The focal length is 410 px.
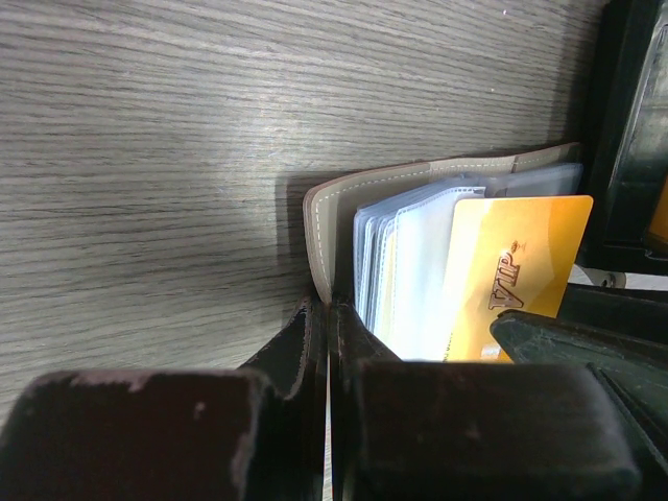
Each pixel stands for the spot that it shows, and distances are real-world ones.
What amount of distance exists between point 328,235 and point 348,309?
0.082ft

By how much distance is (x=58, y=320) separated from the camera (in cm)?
10.8

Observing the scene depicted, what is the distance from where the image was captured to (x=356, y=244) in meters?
0.13

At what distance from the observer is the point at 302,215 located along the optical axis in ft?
0.44

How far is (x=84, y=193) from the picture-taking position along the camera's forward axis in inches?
3.86

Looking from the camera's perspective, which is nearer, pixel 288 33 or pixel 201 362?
pixel 288 33

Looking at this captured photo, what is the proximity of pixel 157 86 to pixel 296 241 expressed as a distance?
0.202ft

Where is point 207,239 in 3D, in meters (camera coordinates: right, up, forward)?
(-0.037, 0.004, 0.120)

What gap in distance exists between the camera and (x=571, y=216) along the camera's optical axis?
0.16m

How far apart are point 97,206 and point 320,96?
0.07 metres

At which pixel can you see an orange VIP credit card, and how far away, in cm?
[511, 270], 16.1 cm

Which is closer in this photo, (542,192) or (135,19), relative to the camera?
(135,19)

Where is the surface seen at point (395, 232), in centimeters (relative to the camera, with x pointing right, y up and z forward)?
(1.8, 0.6, 12.6)

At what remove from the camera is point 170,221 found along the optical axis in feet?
0.37

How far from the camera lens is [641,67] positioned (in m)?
0.15

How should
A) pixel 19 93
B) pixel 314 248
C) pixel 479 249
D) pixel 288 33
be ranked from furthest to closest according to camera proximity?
pixel 479 249, pixel 314 248, pixel 288 33, pixel 19 93

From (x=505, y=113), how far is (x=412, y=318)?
90 millimetres

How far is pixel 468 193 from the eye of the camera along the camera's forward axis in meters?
0.15
